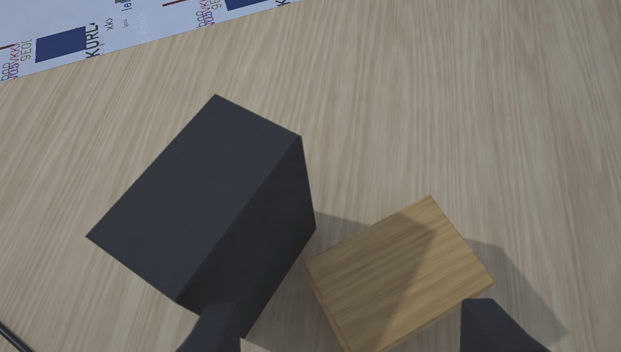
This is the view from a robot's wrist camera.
Operator: For alignment with the block seen at (395, 278), what lateral step should the arm take?
Robot: Looks like 22mm right.
Operator: Determine the left-right offset of the box seen at (216, 213) from the fingertips.
Robot: From here, 41mm left.
Operator: how much further does the gripper need to advance to be level with the box seen at (216, 213)
Robot: Estimated 9mm.
